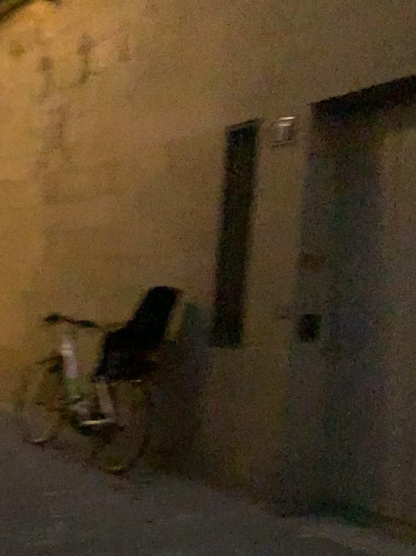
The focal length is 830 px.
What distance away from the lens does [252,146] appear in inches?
198

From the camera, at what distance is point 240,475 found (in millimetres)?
4920

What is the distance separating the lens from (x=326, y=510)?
4812 mm

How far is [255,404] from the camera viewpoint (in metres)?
4.88

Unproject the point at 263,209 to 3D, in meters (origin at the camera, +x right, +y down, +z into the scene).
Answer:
(0.32, -0.40, 4.97)

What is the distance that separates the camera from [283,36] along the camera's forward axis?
4927 millimetres

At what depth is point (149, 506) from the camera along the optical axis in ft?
15.9

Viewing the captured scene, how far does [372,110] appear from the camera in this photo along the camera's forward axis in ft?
15.3

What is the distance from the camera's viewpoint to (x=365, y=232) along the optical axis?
15.3 ft

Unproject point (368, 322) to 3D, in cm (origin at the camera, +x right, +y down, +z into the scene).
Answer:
(87, 25, 460)

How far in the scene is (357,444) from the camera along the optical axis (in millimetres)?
4612
